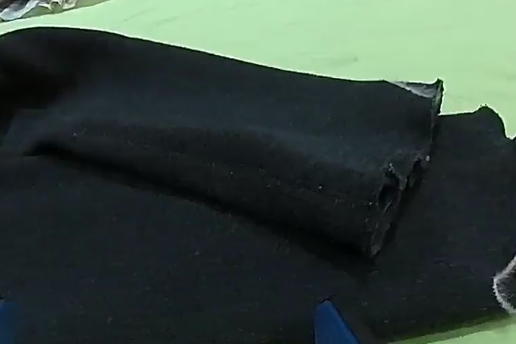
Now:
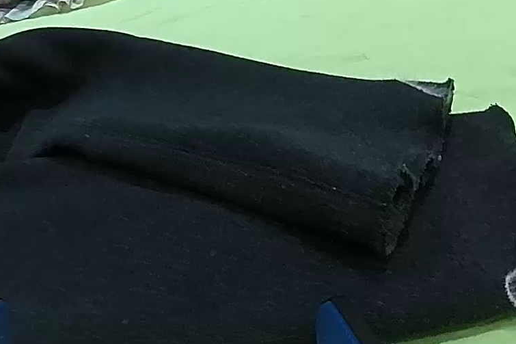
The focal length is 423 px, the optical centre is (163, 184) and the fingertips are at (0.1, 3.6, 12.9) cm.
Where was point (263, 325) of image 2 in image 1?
[250, 326]
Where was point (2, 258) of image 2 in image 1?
out of view
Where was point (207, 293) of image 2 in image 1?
[194, 293]
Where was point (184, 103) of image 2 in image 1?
[174, 104]
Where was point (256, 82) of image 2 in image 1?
[246, 83]
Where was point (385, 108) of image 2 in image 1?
[374, 109]
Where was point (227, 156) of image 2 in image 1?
[216, 157]
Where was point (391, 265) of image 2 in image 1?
[377, 265]
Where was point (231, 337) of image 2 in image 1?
[218, 337]
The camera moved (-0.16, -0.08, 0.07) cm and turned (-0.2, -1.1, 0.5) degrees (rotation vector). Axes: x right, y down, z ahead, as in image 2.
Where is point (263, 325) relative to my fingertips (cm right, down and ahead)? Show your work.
Same point in image 1: (250, 326)
Lens distortion: small
Corrected for the turn = (250, 326) rotated by (0.2, 1.1, -0.5) degrees = (260, 324)
Disparity in x = 260 - 263 = -3 px, too small to triangulate
Depth by eye ≈ 13.2 cm
Right of the camera ≈ 3.3 cm
Down from the camera ≈ 4.7 cm
Offset = (right, down, depth) - fingertips = (3.3, 4.7, 13.2) - (0.1, 3.6, 12.9) = (3.2, 1.1, 0.3) cm
Between the fingers? maybe
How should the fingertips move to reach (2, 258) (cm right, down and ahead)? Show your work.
Same point in image 1: out of view, so can't triangulate
Depth by eye ≈ 19.7 cm
Right of the camera ≈ -8.0 cm
Down from the camera ≈ 3.7 cm
Offset = (right, down, depth) - fingertips = (-8.0, 3.7, 19.7) - (0.1, 3.6, 12.9) = (-8.1, 0.1, 6.8) cm
Between the fingers? no
